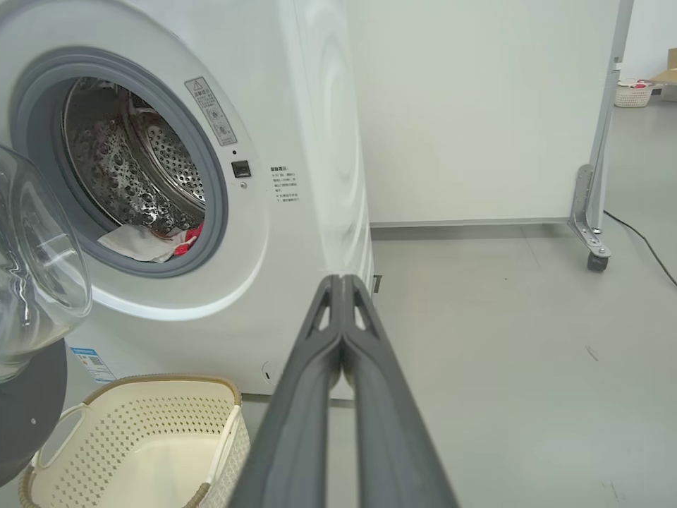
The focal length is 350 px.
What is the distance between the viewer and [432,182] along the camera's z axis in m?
0.925

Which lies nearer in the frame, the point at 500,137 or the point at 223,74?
the point at 223,74

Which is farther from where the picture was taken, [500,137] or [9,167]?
[500,137]

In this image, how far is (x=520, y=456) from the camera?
0.470 meters

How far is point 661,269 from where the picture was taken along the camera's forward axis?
72.7 cm

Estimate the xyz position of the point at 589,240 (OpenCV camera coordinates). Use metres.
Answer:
(0.601, -0.032, 0.840)

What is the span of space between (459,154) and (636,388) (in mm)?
600

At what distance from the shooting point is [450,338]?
72.0cm

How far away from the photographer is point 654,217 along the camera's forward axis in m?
0.902

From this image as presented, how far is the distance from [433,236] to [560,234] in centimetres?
34.8

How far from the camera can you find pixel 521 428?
0.508 m

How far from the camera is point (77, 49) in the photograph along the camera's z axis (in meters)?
0.375

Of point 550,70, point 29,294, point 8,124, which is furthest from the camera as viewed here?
point 550,70

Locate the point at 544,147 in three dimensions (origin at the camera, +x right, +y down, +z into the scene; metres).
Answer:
(0.485, -0.251, 0.846)

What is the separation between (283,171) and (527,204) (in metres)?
0.772

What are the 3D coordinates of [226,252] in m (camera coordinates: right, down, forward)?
(-0.152, -0.002, 0.466)

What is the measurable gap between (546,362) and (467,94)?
585 mm

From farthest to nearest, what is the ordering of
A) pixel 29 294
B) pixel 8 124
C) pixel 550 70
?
1. pixel 550 70
2. pixel 8 124
3. pixel 29 294

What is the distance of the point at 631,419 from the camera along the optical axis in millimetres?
472

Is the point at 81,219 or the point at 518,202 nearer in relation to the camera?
the point at 81,219

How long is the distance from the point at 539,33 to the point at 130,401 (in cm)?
100.5

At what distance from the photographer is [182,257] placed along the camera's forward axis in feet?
1.550

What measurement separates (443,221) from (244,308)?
662 millimetres
